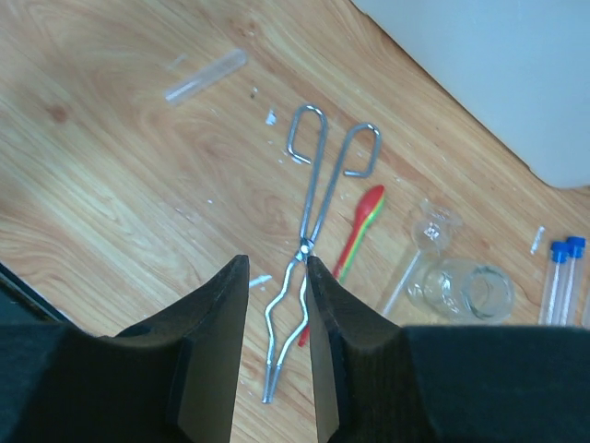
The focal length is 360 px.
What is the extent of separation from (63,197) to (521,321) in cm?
39.1

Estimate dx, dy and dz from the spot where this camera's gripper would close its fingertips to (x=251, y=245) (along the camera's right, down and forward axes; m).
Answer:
(-0.027, 0.002, 0.142)

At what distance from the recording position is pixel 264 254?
291 millimetres

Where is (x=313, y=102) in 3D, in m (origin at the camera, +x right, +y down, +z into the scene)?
(0.019, -0.100, 0.307)

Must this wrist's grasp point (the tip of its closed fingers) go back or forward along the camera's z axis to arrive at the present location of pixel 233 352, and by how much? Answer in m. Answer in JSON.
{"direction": "back", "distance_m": 0.036}

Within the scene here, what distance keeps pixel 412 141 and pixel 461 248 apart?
0.101m

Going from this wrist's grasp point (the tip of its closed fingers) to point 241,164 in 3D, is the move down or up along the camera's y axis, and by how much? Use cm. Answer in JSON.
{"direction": "up", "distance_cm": 6.4}

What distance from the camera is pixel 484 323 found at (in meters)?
0.223

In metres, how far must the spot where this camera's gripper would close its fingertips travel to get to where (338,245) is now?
0.154

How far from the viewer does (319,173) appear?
0.301 m

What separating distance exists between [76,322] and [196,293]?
23.0 centimetres

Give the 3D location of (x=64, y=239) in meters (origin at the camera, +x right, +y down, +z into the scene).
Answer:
(-0.179, 0.016, 0.281)

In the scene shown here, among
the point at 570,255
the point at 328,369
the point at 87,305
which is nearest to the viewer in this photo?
the point at 328,369

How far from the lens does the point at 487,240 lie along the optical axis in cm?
30.6

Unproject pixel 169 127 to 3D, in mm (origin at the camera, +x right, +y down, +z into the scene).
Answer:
(-102, -76, 296)

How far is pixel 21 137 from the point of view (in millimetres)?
286

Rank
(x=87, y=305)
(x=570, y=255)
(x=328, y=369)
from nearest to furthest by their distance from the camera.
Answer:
(x=328, y=369) < (x=87, y=305) < (x=570, y=255)

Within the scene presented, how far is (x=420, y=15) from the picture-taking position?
0.874 ft

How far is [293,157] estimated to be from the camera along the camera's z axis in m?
0.301

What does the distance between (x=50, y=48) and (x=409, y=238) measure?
34.0 centimetres

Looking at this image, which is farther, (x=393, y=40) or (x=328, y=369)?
(x=393, y=40)

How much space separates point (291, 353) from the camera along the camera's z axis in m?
0.284

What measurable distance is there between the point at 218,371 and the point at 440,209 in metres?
0.260

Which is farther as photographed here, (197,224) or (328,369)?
(197,224)

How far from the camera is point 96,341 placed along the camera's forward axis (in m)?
0.039

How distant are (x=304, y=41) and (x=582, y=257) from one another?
304 millimetres

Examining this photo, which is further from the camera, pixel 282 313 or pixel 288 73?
pixel 288 73
